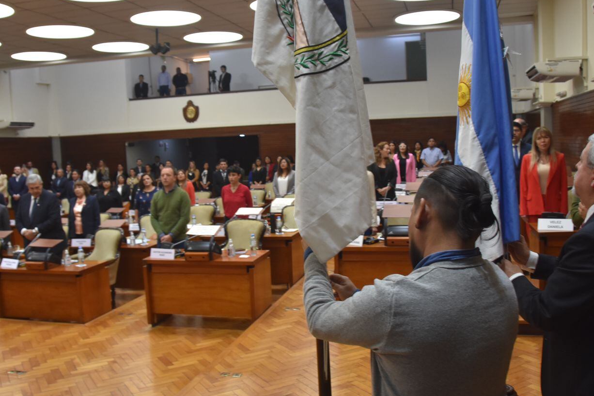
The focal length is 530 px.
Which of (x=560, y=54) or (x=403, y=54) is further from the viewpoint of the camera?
(x=403, y=54)

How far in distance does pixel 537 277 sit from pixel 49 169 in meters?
19.0

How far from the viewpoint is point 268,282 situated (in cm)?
599

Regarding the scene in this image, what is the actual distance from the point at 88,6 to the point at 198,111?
9.02 metres

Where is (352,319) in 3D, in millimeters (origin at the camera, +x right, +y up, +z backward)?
(126, -274, -1194)

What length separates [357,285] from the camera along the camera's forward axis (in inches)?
207

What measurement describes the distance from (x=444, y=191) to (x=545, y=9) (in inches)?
402

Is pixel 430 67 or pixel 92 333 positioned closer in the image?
pixel 92 333

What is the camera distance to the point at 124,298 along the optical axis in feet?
23.6

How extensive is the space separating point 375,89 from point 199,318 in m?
12.1

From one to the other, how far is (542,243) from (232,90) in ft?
50.0

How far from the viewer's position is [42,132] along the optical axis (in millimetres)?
18376

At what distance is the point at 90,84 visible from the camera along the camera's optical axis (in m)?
18.5

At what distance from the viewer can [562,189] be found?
5439 mm

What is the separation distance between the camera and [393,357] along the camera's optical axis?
48.5 inches

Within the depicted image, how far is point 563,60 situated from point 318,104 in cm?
715

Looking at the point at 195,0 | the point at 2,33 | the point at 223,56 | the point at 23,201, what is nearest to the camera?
the point at 23,201

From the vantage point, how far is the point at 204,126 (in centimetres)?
1778

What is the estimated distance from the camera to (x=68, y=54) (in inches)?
514

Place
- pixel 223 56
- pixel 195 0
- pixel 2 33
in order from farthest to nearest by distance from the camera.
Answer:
1. pixel 223 56
2. pixel 2 33
3. pixel 195 0

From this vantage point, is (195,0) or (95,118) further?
(95,118)

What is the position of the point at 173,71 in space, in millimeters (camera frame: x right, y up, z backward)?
(-4822, 4964, -20765)

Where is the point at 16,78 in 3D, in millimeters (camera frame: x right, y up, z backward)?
(-9056, 3850, -17132)
